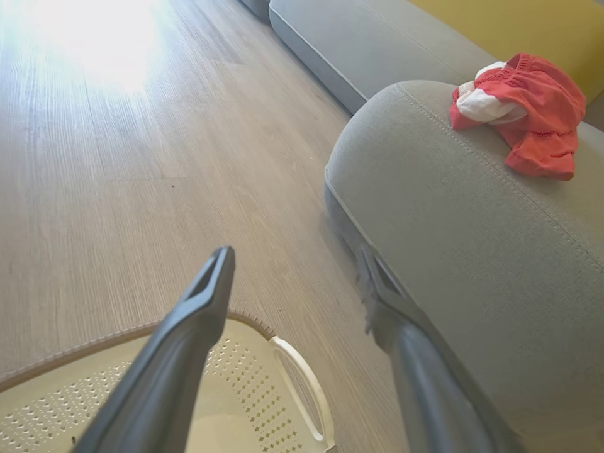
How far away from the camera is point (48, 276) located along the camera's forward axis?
17.40 inches

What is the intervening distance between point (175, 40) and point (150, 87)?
379 millimetres

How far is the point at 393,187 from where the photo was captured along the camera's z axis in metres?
0.493

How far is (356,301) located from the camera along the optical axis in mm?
608

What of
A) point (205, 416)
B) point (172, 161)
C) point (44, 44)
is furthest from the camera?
point (44, 44)

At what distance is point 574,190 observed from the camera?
36.9 cm

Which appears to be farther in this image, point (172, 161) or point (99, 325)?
point (172, 161)

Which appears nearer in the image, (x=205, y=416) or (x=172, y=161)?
(x=205, y=416)

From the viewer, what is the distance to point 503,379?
39.5 centimetres

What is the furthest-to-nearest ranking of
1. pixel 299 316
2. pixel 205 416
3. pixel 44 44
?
pixel 44 44, pixel 299 316, pixel 205 416

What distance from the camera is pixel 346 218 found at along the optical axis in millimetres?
595

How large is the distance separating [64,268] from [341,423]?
1.537ft

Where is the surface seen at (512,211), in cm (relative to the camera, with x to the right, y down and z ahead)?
(26.3, -1.9, 37.8)

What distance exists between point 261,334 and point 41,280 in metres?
0.344

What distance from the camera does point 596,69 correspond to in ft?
3.455

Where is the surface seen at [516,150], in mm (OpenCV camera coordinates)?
(269, -96, 375)

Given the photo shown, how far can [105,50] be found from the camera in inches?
34.44

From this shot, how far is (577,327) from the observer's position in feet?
1.077

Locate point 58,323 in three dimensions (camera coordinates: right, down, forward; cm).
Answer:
(-32.6, 13.0, 40.9)

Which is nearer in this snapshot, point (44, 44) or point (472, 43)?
point (44, 44)

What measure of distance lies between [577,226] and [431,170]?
0.184 metres

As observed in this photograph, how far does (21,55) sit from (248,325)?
36.55 inches

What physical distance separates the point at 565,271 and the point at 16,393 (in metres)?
0.539
